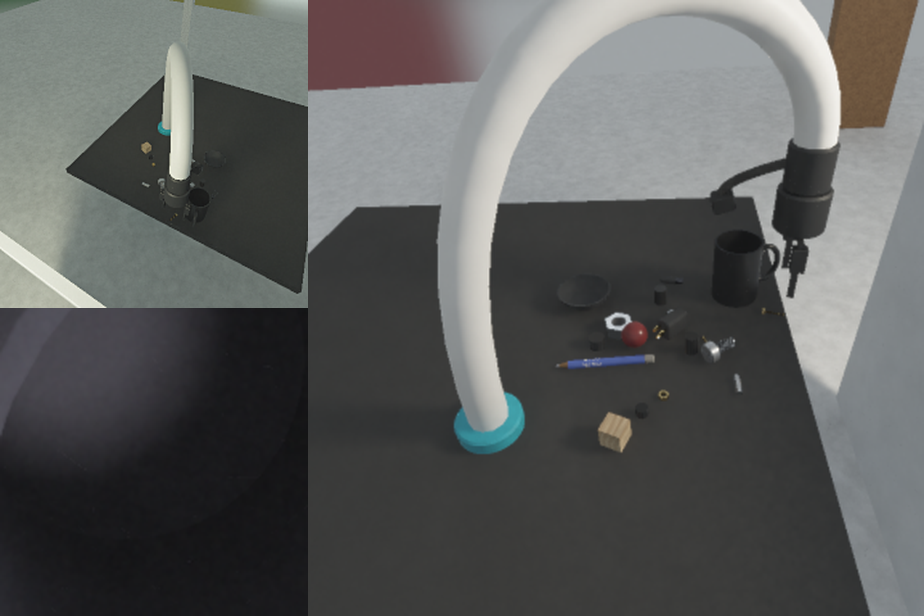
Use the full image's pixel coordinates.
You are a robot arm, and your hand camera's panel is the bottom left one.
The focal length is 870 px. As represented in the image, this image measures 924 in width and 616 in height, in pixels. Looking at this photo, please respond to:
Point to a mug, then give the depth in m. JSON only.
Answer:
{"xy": [296, 498], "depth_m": 0.176}

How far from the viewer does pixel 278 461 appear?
191 millimetres

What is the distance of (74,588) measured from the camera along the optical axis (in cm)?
15.2

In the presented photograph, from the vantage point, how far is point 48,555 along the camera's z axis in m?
0.161

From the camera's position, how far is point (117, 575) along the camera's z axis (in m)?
0.168

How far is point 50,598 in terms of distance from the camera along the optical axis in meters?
0.137

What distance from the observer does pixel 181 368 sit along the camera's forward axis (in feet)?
0.604
